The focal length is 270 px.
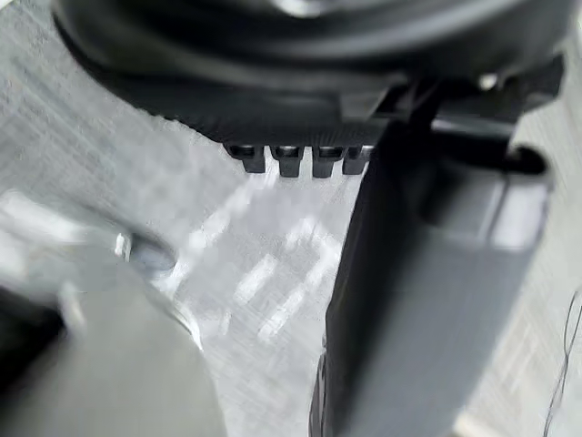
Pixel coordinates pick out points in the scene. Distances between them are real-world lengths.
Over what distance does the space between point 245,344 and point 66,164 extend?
19.87 inches

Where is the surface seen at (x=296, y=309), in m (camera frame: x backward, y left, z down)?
(-0.690, 0.018, 0.197)

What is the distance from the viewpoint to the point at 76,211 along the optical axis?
0.480 metres

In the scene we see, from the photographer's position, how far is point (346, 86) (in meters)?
0.045

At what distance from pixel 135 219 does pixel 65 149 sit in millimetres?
159

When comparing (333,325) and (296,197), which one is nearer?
(333,325)

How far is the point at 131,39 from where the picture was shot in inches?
1.71

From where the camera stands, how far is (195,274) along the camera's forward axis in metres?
0.576

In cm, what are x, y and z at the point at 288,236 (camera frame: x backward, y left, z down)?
(-65.6, 3.5, 0.9)

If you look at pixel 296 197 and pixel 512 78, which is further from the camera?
pixel 296 197

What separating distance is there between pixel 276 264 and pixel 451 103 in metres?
0.625

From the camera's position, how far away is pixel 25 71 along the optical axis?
0.436m

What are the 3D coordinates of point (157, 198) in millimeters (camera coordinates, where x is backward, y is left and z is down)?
(-531, 285, -66)

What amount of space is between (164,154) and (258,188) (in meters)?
0.198

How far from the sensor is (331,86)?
0.147ft

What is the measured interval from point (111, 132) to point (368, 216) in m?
0.598

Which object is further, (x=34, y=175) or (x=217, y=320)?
(x=217, y=320)

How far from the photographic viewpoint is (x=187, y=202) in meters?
0.554

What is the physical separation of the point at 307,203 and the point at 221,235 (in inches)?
8.68

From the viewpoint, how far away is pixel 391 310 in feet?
0.154

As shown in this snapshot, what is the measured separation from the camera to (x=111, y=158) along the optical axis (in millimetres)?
494

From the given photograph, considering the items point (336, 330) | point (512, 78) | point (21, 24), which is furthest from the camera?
point (21, 24)

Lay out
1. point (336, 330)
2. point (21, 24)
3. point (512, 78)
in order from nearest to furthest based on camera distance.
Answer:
point (512, 78), point (336, 330), point (21, 24)
